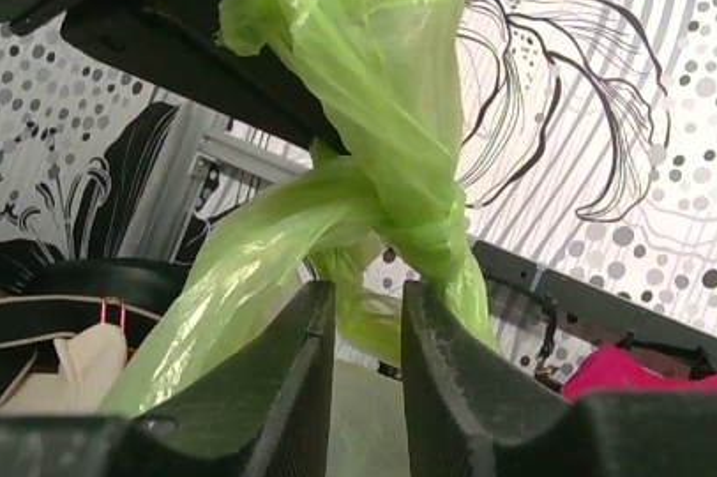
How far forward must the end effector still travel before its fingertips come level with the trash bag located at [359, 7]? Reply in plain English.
Measured along the approach axis, the fingertips are short of the trash bag located at [359, 7] by 0.6 centimeters.
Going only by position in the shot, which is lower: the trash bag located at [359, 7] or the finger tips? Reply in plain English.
In the shot, the finger tips appear lower than the trash bag located at [359, 7].
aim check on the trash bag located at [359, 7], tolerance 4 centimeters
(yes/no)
no
